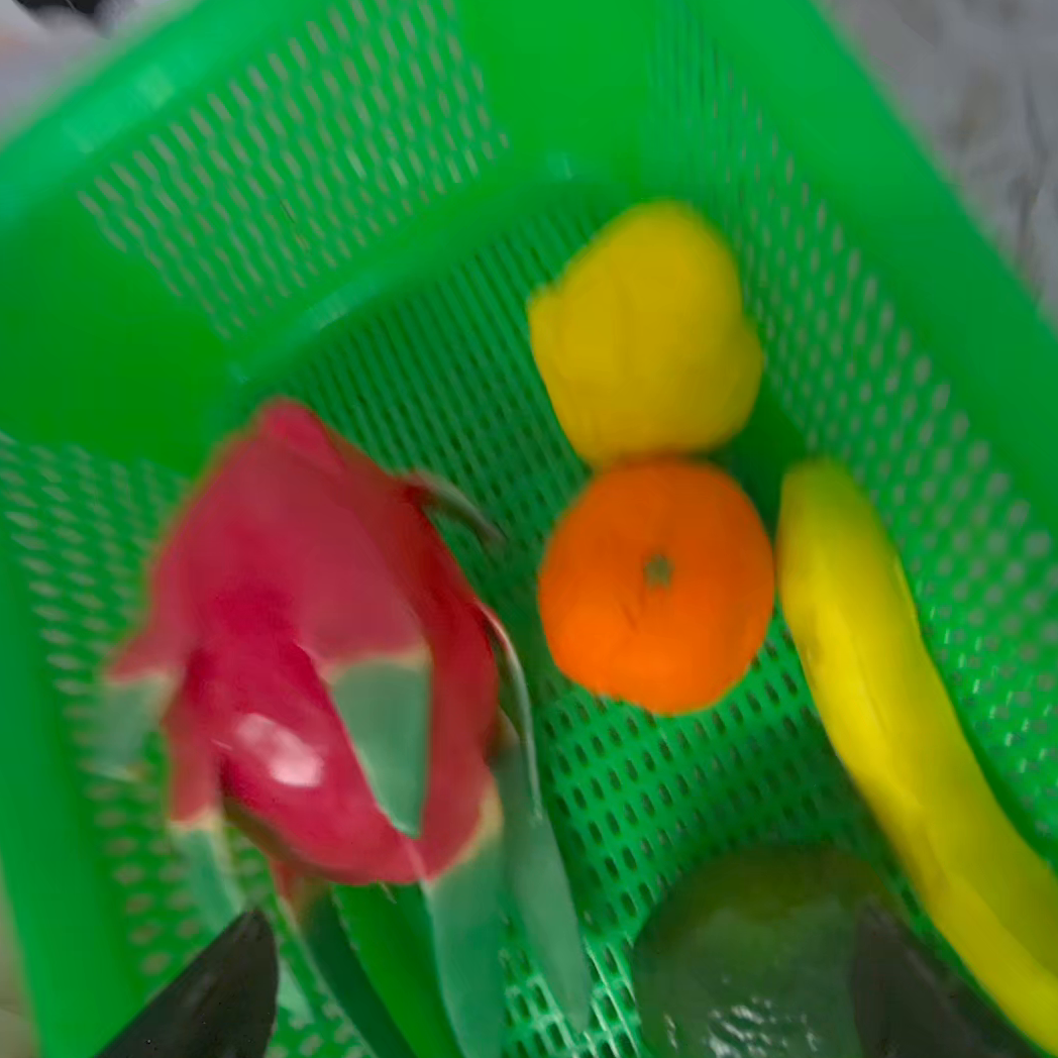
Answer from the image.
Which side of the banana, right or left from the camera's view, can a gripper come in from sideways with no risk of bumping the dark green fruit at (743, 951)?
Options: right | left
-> right
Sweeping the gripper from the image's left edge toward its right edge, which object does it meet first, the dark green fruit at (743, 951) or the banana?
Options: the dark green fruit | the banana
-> the dark green fruit
